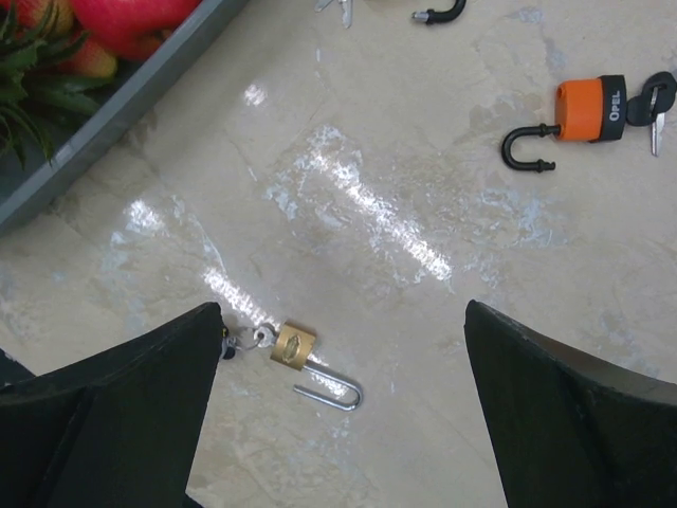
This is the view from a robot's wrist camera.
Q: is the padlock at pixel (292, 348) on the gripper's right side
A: no
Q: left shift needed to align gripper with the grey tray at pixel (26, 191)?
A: yes
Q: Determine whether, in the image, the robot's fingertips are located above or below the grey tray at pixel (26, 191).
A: below
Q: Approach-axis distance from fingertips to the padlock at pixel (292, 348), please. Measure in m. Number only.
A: 0.067
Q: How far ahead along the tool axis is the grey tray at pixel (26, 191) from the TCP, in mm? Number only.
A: 105
